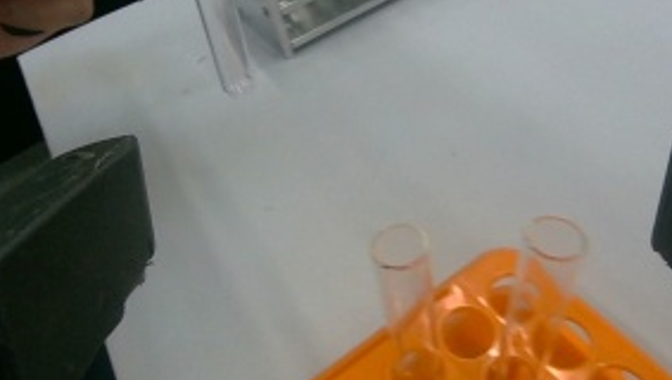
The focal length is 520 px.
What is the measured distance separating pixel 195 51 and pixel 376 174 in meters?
0.22

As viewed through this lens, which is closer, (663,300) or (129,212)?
(129,212)

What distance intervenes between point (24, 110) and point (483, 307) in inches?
56.74

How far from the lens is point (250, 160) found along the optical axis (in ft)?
1.09

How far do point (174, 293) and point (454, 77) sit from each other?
0.723ft

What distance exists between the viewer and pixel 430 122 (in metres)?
0.32

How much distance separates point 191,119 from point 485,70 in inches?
8.27

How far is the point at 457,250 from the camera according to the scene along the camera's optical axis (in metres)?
0.26

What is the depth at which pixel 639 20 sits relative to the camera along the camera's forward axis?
34.3 cm

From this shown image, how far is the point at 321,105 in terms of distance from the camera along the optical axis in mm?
352

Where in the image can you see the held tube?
[222,8]

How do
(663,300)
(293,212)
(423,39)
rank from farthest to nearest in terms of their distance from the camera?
(423,39) > (293,212) > (663,300)

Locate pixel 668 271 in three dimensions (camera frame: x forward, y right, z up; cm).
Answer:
(22.8, 15.1, -3.7)

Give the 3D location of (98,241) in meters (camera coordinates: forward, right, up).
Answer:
(0.075, -0.033, -0.007)

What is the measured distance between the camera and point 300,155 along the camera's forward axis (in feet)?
1.07

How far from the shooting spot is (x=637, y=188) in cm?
25.9

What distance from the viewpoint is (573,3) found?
1.217 feet

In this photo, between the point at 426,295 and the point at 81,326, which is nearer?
the point at 81,326
